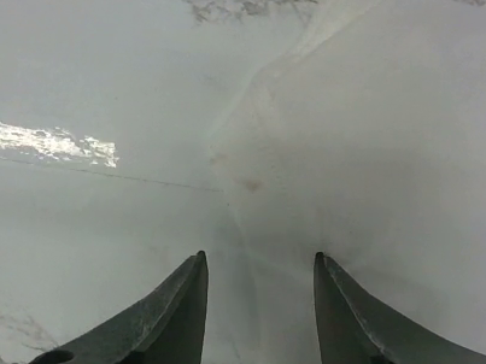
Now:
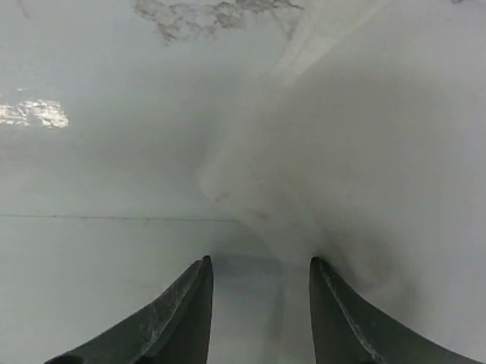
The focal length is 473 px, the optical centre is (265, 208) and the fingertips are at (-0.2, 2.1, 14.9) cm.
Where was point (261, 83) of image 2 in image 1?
[277, 63]
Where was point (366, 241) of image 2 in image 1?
[367, 228]
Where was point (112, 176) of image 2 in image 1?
[138, 139]
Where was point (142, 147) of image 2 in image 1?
[167, 115]
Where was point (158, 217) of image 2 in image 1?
[175, 183]
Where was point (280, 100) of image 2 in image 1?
[292, 78]
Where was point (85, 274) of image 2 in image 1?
[104, 232]
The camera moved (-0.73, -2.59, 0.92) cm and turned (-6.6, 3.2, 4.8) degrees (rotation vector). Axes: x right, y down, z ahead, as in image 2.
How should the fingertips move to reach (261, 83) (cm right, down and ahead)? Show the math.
Same point in image 1: (277, 63)
Lens distortion: small
Without the rotation = (277, 63) rotated by (6.6, -3.2, -4.8) degrees = (235, 1)
Disparity in y = 1 - 83 = -82 px
Pixels from centre = 1 - 208 = -207 px
Depth = (focal length * move down - pixels from centre * move ahead) / disparity = (473 * (-2.59) - (-207) * 0.92) / (-82) = (-1225.07 - (-190.44)) / (-82) = -1034.63 / (-82) = 12.6 cm
Right of the camera = (x - centre x) * depth / focal length = (261 - 265) * 12.6 / 473 = -0.1 cm
Down from the camera = (y - centre y) * depth / focal length = (83 - 208) * 12.6 / 473 = -3.3 cm
Offset = (right, down, depth) - fingertips = (-0.1, -3.3, 12.6) - (-0.2, 2.1, 14.9) = (0.1, -5.4, -2.3) cm
Would closing now pinch that exact spot? no
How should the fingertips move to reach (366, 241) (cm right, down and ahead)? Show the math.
Same point in image 1: (367, 228)
Lens distortion: small
Without the rotation = (367, 228) rotated by (6.6, -3.2, -4.8) degrees = (339, 166)
Disparity in y = 166 - 241 = -75 px
Pixels from centre = 166 - 208 = -42 px
Depth = (focal length * move down - pixels from centre * move ahead) / disparity = (473 * (-2.59) - (-42) * 0.92) / (-75) = (-1225.07 - (-38.64)) / (-75) = -1186.43 / (-75) = 15.8 cm
Right of the camera = (x - centre x) * depth / focal length = (366 - 265) * 15.8 / 473 = 3.4 cm
Down from the camera = (y - centre y) * depth / focal length = (241 - 208) * 15.8 / 473 = 1.1 cm
Offset = (right, down, depth) - fingertips = (3.4, 1.1, 15.8) - (-0.2, 2.1, 14.9) = (3.6, -1.0, 0.9) cm
Would closing now pinch that exact spot? maybe
